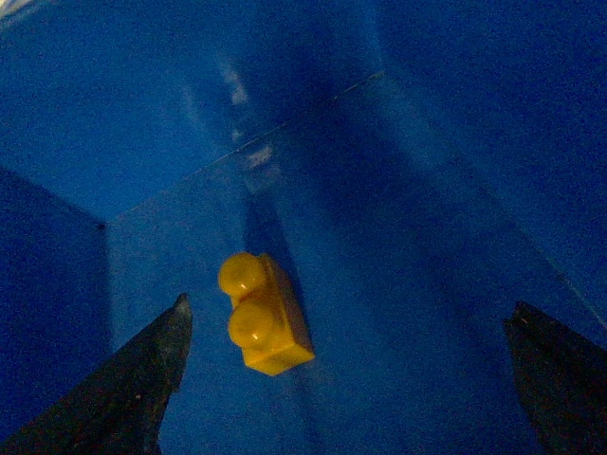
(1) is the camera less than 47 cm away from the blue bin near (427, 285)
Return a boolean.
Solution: True
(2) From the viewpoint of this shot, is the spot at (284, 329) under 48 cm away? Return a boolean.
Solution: True
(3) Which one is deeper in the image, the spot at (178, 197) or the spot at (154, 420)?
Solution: The spot at (178, 197).
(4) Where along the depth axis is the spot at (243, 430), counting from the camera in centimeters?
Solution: Around 24.5 cm.
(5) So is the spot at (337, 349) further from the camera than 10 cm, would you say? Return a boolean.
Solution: True
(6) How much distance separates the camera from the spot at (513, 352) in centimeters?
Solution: Around 10.0 cm.
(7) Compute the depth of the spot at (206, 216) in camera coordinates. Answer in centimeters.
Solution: Around 34.1 cm.
